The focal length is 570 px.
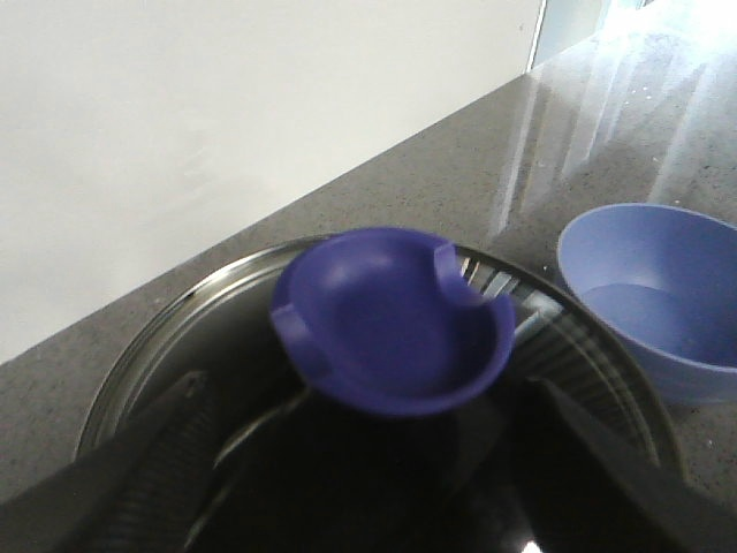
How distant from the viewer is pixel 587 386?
0.614ft

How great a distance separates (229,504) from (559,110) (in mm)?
596

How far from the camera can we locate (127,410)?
0.173 m

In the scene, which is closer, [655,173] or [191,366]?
[191,366]

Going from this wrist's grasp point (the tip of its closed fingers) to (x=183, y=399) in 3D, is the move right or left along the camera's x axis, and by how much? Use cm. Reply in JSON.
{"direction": "left", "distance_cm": 3.1}

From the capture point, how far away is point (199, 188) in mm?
419

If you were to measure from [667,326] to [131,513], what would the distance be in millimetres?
394

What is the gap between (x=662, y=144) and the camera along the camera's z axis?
1.970 ft

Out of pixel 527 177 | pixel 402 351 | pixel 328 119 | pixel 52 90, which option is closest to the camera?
pixel 402 351

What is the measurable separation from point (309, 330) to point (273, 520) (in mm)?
73

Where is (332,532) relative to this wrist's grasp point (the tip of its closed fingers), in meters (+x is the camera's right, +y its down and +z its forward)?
(-0.010, 0.048, 0.050)

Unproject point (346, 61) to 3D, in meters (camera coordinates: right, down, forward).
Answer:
(-0.020, -0.164, 0.486)

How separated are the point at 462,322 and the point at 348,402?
0.041m

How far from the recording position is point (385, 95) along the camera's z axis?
55.0cm

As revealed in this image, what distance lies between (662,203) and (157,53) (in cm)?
43.4

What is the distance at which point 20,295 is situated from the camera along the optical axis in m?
0.349

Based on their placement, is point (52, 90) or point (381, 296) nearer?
point (381, 296)

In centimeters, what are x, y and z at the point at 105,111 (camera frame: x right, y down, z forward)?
(-15.7, -8.5, 34.1)

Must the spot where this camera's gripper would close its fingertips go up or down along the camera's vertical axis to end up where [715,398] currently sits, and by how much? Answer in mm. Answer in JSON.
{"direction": "down", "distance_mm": 46}

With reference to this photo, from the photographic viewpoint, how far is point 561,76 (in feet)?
2.399

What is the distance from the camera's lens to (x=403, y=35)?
1.744 ft

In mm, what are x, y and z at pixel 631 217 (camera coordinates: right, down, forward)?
(180, -25, 393)

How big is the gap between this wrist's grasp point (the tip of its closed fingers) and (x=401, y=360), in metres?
0.029

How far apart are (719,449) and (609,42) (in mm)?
682

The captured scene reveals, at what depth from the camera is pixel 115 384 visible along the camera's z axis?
18.0 centimetres

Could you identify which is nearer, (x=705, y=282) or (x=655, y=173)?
(x=705, y=282)

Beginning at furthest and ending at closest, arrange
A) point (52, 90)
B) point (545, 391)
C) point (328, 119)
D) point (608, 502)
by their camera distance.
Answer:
point (328, 119) > point (52, 90) > point (545, 391) > point (608, 502)
